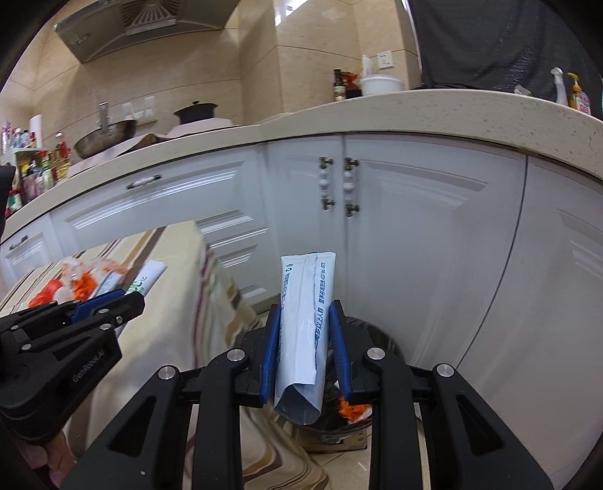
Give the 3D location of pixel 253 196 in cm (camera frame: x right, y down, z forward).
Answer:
(-17.9, -20.2, 78.6)

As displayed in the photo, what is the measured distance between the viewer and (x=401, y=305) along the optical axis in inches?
16.85

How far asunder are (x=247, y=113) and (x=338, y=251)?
98.7 cm

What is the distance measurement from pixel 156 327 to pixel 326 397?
365mm

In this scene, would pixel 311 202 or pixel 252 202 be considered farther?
pixel 252 202

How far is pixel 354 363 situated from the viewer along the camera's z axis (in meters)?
0.076

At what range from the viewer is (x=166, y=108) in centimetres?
87.9

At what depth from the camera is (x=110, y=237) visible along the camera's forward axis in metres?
0.550

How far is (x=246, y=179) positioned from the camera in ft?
2.450

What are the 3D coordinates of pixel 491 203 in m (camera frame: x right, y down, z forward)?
(0.238, -0.064, 0.219)

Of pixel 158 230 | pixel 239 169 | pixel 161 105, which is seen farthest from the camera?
pixel 161 105

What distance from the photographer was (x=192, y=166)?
62.6 centimetres

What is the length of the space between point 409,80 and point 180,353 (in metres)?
1.110

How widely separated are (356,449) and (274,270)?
0.732m

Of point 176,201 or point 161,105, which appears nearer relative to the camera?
point 176,201

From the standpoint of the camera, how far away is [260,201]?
2.646 feet

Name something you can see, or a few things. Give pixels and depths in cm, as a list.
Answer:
- flat pouch [303, 332]: 10.4 cm

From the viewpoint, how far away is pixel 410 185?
1.078 ft
